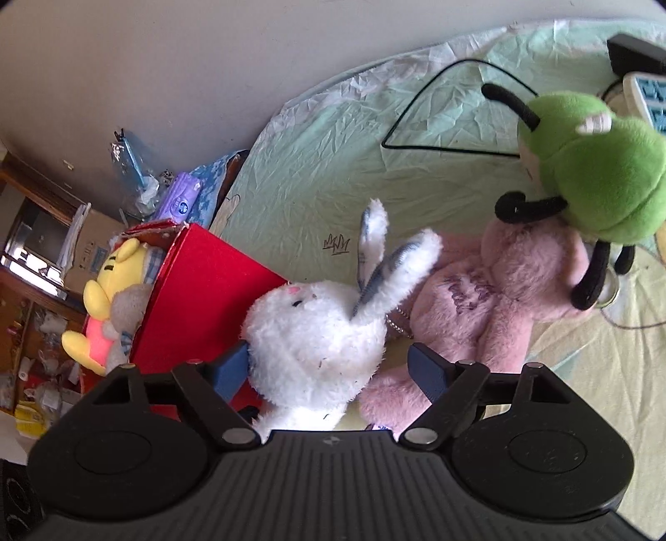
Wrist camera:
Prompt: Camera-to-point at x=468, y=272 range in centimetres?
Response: 14.9

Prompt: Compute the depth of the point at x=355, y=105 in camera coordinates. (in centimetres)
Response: 37.8

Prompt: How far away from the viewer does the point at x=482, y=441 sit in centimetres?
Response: 5.2

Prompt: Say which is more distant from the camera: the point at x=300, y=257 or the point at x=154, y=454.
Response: point at x=300, y=257

